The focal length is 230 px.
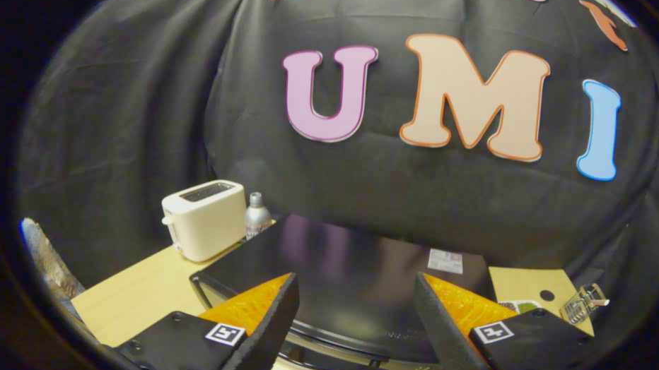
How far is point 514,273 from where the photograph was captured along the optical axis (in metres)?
0.410

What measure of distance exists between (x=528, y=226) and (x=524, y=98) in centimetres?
36.5

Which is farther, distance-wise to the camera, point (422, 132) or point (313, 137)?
point (313, 137)

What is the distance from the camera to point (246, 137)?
2.474 feet

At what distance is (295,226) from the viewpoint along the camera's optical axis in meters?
0.330

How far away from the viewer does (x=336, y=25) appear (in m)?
0.497

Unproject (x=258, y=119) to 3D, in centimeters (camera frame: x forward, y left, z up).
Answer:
(71.5, 24.0, 24.4)

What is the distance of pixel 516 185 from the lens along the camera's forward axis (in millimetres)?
415

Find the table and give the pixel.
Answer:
[130, 296]

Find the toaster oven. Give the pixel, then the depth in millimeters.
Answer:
[356,275], 235 millimeters

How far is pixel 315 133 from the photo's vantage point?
2.139 feet

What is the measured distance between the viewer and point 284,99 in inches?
25.85

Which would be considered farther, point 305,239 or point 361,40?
point 361,40

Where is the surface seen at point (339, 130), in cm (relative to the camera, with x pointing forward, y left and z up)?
(61.3, -2.3, 17.0)

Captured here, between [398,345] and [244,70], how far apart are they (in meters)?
0.868

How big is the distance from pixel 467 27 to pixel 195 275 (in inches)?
28.65

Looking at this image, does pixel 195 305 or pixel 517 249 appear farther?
pixel 517 249

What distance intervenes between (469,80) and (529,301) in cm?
60.4

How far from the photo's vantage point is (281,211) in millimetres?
793
